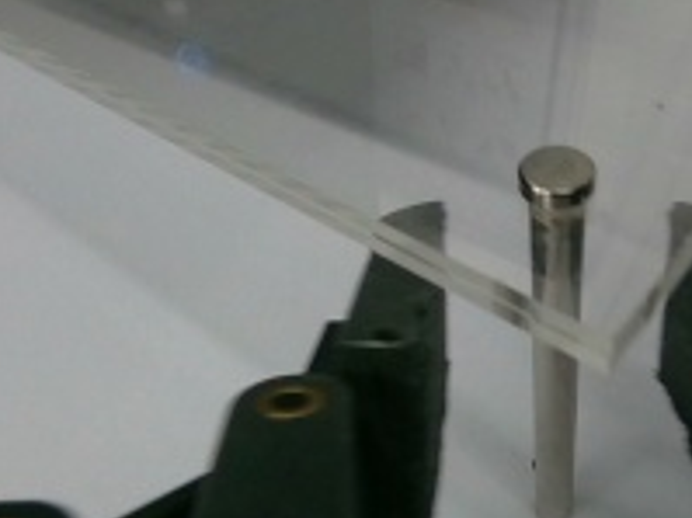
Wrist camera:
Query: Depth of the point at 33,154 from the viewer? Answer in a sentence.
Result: Seen from the camera, the point at 33,154 lies at a depth of 219 mm.
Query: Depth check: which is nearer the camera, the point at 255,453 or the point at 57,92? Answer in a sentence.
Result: Comparing the point at 255,453 and the point at 57,92, the smaller distance from the camera belongs to the point at 255,453.
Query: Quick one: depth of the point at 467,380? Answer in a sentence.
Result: Seen from the camera, the point at 467,380 lies at a depth of 136 mm.
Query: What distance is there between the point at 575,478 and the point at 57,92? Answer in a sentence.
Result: distance from the point at 575,478 to the point at 57,92 is roughly 181 mm
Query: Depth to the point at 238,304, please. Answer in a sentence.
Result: The point at 238,304 appears at a camera distance of 166 mm.
